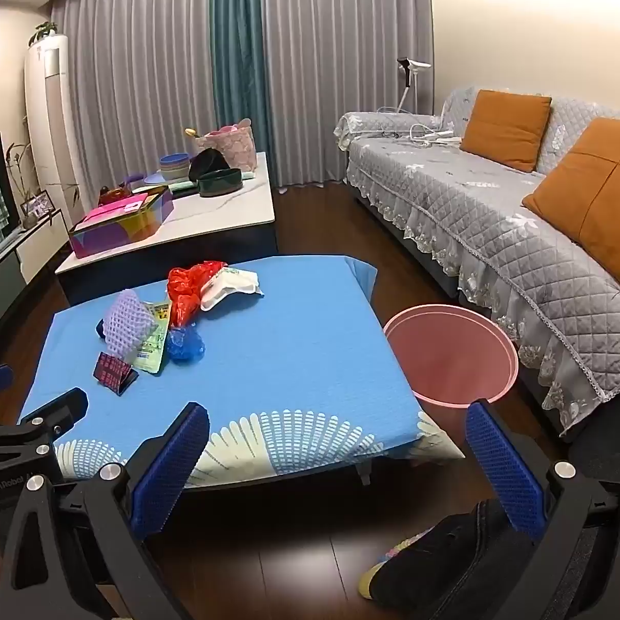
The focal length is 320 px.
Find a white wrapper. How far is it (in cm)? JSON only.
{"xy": [229, 289], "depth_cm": 53.4}
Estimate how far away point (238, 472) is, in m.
0.327
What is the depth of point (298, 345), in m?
0.484
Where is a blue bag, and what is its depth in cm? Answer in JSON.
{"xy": [184, 344], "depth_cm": 44.1}
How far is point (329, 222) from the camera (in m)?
1.713
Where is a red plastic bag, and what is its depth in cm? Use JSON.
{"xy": [187, 289], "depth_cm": 51.4}
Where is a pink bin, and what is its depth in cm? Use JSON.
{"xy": [448, 359], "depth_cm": 65.1}
